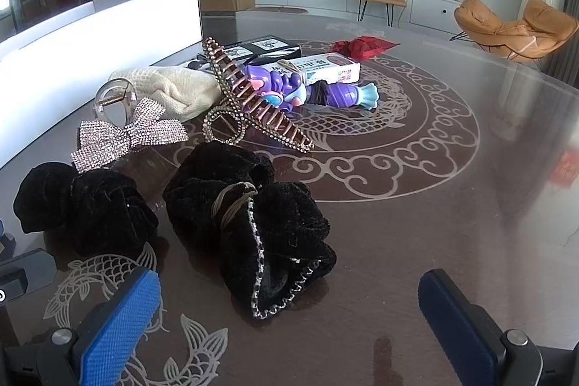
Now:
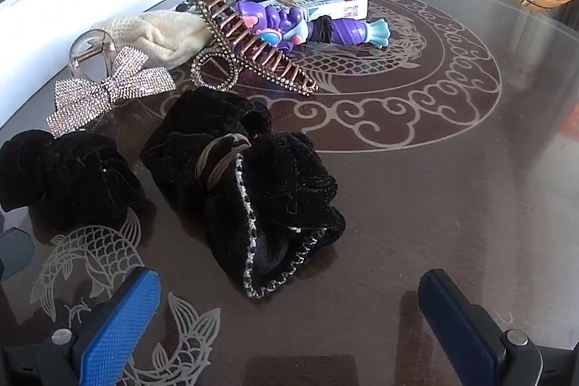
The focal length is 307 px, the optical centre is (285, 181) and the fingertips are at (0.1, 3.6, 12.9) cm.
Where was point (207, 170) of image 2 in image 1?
[221, 211]
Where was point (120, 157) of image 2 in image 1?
[139, 196]
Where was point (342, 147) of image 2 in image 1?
[333, 197]
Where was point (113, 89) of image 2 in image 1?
[134, 135]
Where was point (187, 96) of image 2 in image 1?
[202, 148]
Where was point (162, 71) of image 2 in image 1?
[176, 123]
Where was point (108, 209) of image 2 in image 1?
[131, 240]
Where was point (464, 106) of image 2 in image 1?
[443, 160]
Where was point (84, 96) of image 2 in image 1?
[108, 138]
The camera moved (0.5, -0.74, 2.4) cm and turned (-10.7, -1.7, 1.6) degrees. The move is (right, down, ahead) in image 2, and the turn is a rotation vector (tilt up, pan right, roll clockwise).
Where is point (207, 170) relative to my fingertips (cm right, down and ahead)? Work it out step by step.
Match in image 1: (221, 211)
Lens distortion: small
Corrected for the turn = (221, 211) rotated by (10.7, 1.7, -1.6) degrees = (231, 155)
Disparity in x = 231 - 207 = 24 px
Pixels from centre = 231 - 285 = -54 px
Depth = (focal length * move right - pixels from centre * move ahead) / disparity = (307 * 0.5 - (-54) * 2.4) / 24 = (153.5 - (-129.6)) / 24 = 283.1 / 24 = 11.8 cm
Right of the camera = (x - centre x) * depth / focal length = (207 - 285) * 11.8 / 307 = -3.0 cm
Down from the camera = (y - centre y) * depth / focal length = (170 - 181) * 11.8 / 307 = -0.4 cm
From the fingertips = (right, down, depth) - fingertips = (-3.0, -0.4, 11.8) - (0.1, 3.6, 12.9) = (-3.1, -4.0, -1.1) cm
Is that point where the fingertips would close? no
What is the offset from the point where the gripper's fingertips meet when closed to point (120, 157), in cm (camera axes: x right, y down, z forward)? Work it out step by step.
Match in image 1: (139, 196)
Lens distortion: too large to triangulate
Depth by eye ~ 14.0 cm
Right of the camera ~ -8.5 cm
Down from the camera ~ -1.2 cm
From the fingertips = (right, down, depth) - fingertips = (-8.5, -1.2, 14.0) - (0.1, 3.6, 12.9) = (-8.6, -4.8, 1.1) cm
Is that point where the fingertips would close? no
